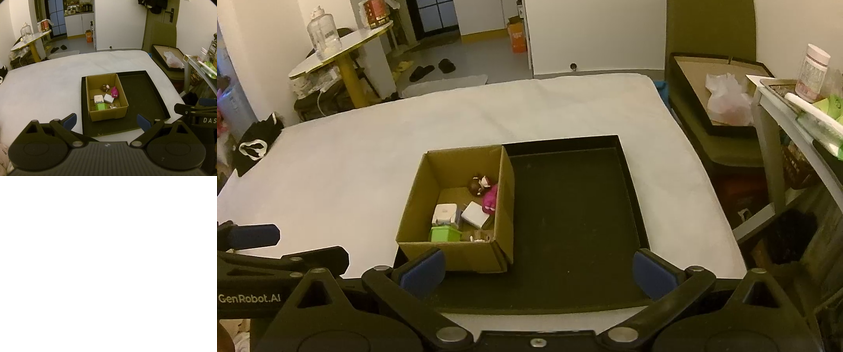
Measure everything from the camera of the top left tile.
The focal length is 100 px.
(1) I want to know how far the white block at (108, 98) is from the black tray at (142, 94). In centimeters, please.
Solution: approx. 18.2 cm
(2) distance from camera to the white bed at (47, 84) (centimeters)?
Solution: approx. 56.0 cm
(3) i need the depth for the green cube at (101, 106)
In centimeters, please.
Solution: approx. 38.7 cm
(4) How far off is the pink toy at (115, 92) from whoever took this picture (centimeters)?
Solution: approx. 45.8 cm
(5) So how far away from us is the open cardboard box at (108, 114) in this picture (centimeters)?
Solution: approx. 36.1 cm
(6) Checking: how far is the black tray at (142, 94) from my camera right now (centimeters)?
Solution: approx. 49.9 cm
(7) What's the z-distance of the round side table at (31, 42) from the camera (centimeters)?
Solution: approx. 62.3 cm
(8) Does the white block at (108, 98) or point (27, 51) sit farther from the camera?
Solution: point (27, 51)
